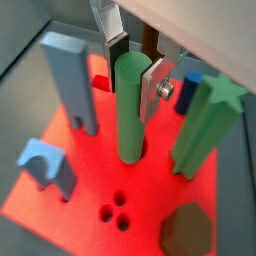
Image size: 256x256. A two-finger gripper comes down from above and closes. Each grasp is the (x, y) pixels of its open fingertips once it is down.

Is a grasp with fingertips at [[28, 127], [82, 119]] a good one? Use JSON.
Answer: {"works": false, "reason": "misses"}

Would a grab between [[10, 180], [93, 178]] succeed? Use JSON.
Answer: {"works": true}

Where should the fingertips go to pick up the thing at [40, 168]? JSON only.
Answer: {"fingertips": [[21, 177], [84, 170]]}

